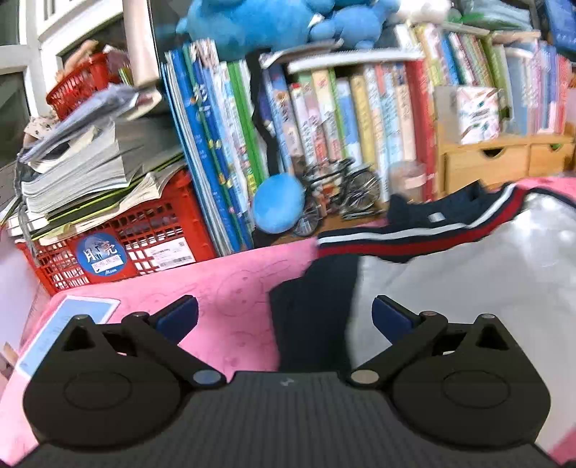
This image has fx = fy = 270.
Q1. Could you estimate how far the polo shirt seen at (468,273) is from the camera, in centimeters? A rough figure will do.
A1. It's roughly 20 centimeters from the lens.

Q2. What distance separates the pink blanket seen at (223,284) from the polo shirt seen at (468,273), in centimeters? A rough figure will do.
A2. It comes to 26 centimeters.

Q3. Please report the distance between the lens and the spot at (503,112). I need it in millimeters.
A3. About 368 millimeters.

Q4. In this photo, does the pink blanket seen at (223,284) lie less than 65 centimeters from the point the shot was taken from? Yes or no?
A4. Yes.

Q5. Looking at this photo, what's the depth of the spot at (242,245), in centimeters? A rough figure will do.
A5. Somewhere near 37 centimeters.

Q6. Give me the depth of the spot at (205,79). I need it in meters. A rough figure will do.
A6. Approximately 0.27 meters.

